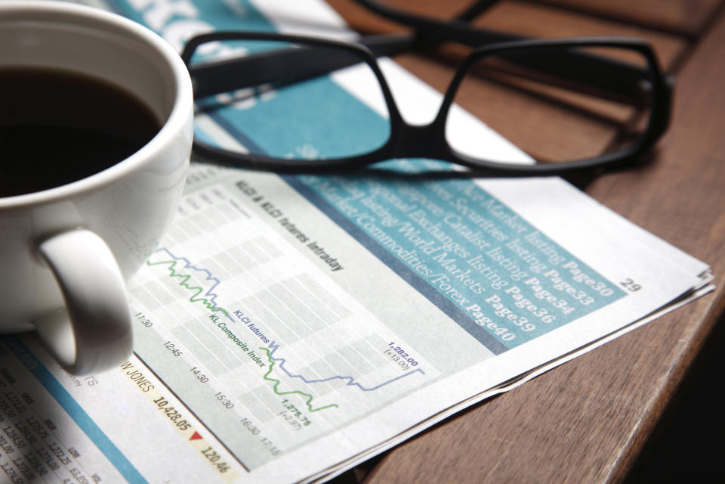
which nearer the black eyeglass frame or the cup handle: The cup handle
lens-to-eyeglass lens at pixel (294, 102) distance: 0.311 m
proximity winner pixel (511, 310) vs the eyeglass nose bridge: Pixel (511, 310)
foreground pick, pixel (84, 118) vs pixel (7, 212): Pixel (7, 212)
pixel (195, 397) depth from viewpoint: 0.223 m
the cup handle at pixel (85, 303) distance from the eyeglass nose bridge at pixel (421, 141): 0.127 m
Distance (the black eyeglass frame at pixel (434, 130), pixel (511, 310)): 0.067 m
